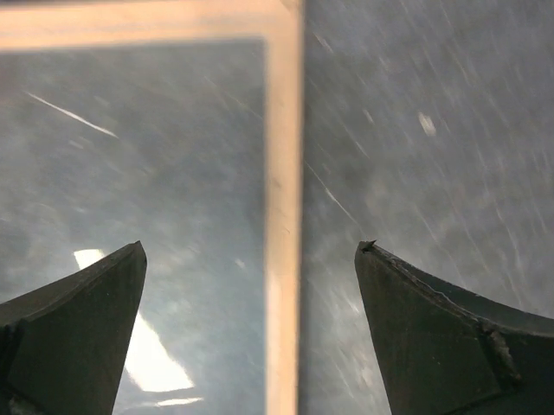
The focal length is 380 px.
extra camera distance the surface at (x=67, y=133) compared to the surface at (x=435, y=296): 154 mm.
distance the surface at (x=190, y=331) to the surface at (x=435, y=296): 196 mm.
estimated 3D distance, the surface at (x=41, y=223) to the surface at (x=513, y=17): 327 mm.
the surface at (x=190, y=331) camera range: 251 mm.
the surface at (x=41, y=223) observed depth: 253 mm.
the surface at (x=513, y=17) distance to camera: 222 mm.
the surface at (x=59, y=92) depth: 245 mm.
